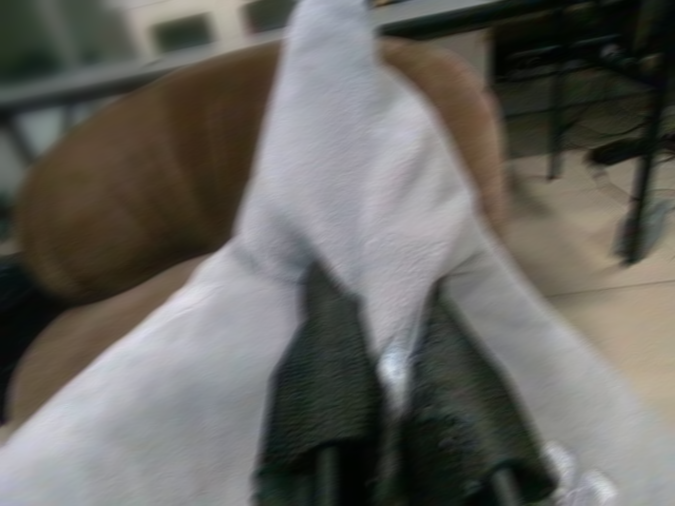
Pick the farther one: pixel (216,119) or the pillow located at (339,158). Pixel (216,119).
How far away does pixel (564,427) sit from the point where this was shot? About 4 inches.
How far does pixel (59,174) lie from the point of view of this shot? About 31 inches.
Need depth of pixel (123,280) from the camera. About 33 inches.
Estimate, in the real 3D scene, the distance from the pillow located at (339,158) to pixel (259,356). About 2 inches.
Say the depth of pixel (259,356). About 4 inches.
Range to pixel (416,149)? About 4 inches.
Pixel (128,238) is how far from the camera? About 33 inches.
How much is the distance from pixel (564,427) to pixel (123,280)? About 35 inches.
